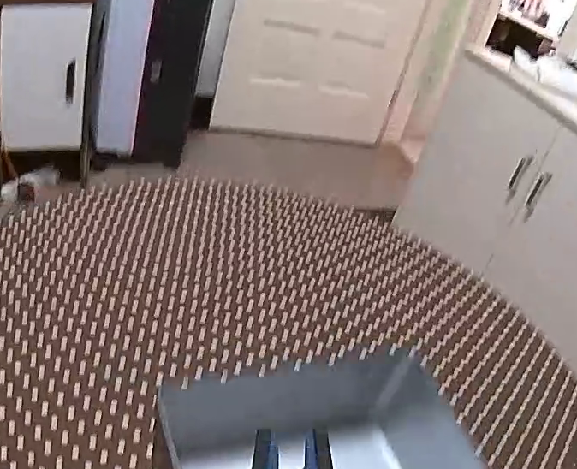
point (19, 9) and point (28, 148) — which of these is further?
point (28, 148)

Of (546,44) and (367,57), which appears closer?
(367,57)

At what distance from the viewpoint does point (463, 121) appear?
1288 millimetres

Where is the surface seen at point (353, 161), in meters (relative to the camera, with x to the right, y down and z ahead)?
(0.291, -0.332, 2.342)

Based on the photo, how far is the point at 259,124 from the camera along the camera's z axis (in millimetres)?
2299

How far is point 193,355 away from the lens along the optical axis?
1.073ft

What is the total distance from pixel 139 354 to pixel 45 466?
9.9 cm

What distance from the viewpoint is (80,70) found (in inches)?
55.16

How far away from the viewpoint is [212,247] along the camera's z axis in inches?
16.61

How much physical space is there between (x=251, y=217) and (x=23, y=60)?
3.964ft

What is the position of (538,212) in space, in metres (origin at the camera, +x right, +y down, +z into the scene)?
(0.551, -0.063, 1.076)

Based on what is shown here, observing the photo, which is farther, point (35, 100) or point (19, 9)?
point (35, 100)

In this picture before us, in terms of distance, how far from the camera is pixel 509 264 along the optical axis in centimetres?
115.4

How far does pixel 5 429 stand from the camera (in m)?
0.246

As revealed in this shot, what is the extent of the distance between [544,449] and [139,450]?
0.914 ft

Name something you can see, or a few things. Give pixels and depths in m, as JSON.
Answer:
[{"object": "polka-dot worktop", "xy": [15, 412], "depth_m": 0.258}, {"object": "grey tin box", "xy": [380, 437], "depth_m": 0.299}]

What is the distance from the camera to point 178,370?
31.4cm

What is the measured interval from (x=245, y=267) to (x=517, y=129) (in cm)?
94.9
